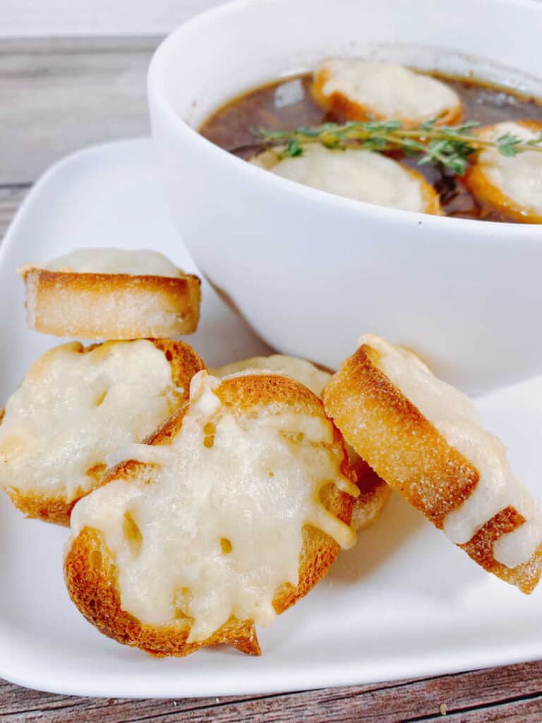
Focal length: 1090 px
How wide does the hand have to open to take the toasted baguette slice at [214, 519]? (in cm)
The estimated width of the toasted baguette slice at [214, 519] is 4.7cm.
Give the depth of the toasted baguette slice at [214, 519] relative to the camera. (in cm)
Measured from the camera, the toasted baguette slice at [214, 519] is 23.8cm away.
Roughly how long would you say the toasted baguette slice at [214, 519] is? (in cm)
End to end, the toasted baguette slice at [214, 519] spans about 6.8cm.
